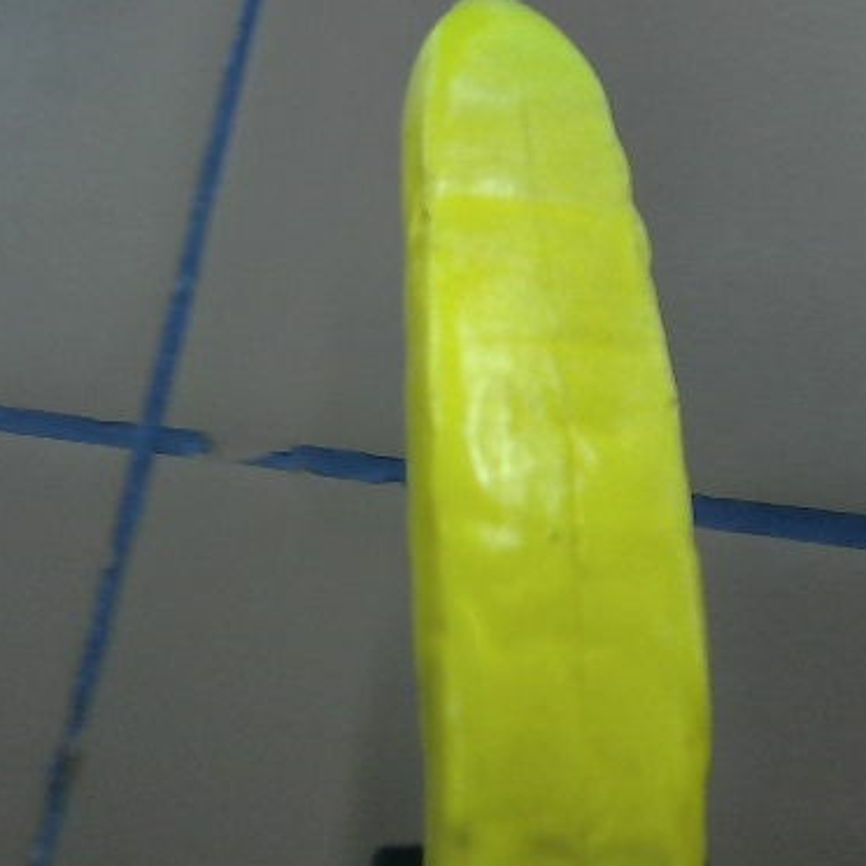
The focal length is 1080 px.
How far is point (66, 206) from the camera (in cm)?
44.8
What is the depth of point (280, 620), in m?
0.360
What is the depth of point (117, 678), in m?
0.371
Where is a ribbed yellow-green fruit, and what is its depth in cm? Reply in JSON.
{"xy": [557, 566], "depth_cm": 12.5}
